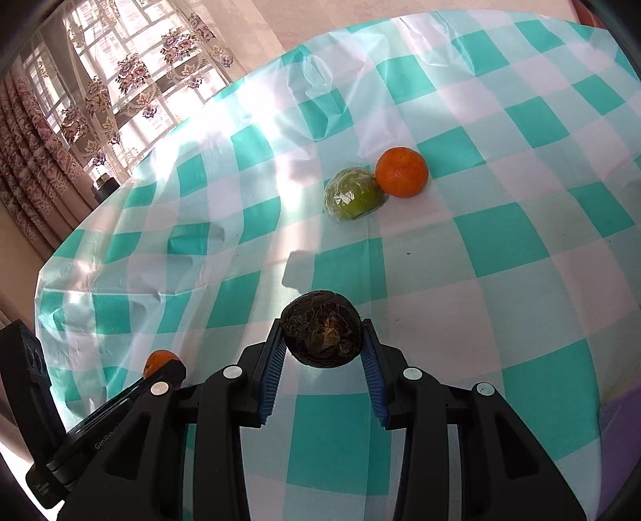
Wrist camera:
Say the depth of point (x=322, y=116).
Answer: 26.0 cm
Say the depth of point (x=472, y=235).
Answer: 14.3 cm
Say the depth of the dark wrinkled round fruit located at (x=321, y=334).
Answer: 10.3 cm
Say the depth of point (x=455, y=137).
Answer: 19.8 cm
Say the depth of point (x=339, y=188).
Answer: 20.1 cm
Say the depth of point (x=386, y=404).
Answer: 6.6 cm
